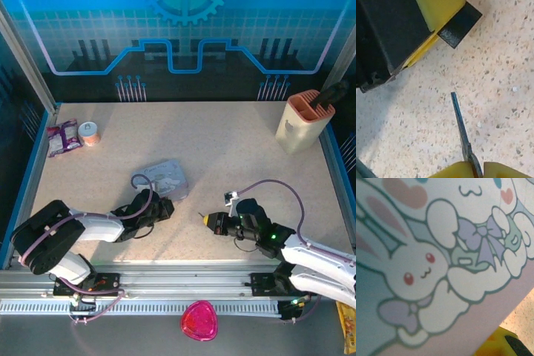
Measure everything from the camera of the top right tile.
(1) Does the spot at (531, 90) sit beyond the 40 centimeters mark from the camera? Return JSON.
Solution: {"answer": false}
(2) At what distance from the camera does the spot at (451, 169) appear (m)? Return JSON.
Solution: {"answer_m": 0.087}
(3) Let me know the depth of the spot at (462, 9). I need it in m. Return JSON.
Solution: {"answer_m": 0.205}
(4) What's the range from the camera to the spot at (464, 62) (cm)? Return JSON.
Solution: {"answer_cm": 24.2}
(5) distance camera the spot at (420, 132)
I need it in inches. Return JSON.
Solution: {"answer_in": 11.2}
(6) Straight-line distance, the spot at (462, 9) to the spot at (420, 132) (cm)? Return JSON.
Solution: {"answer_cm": 12.7}
